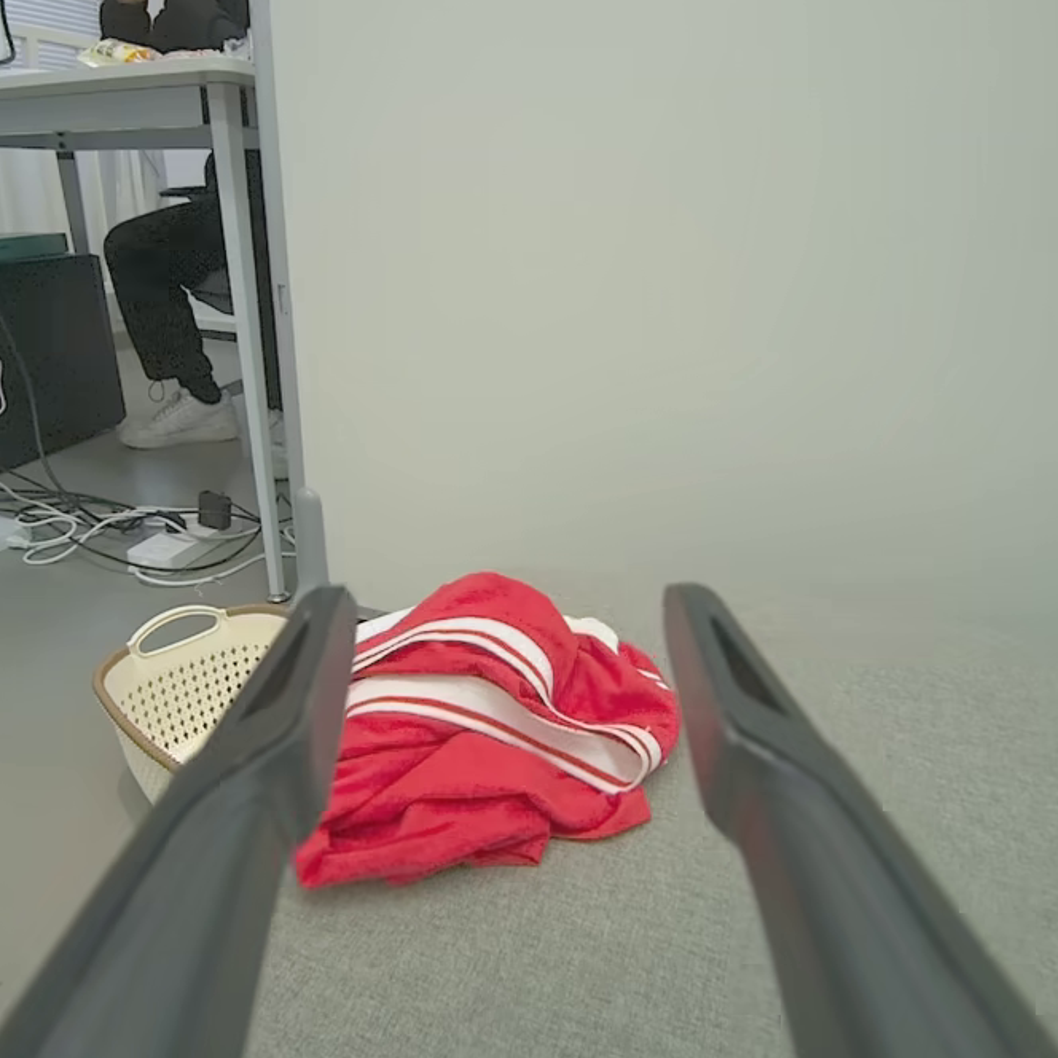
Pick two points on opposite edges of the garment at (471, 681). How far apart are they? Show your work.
Physical size ≈ 13.2 cm
Endpoints: (457, 581), (497, 864)
Size in the image = √((497 − 457)² + (864 − 581)²) = 286 px
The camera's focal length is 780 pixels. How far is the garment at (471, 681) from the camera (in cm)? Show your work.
Distance from the camera = focal length × physical size ÷ size in the image = 780 × 13.2 ÷ 286 = 36.0 cm
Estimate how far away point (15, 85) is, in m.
1.094
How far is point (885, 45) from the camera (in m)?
0.658
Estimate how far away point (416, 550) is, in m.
1.056
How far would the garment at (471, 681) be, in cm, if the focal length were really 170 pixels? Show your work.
Distance from the camera = focal length × physical size ÷ size in the image = 170 × 13.2 ÷ 286 = 7.8 cm
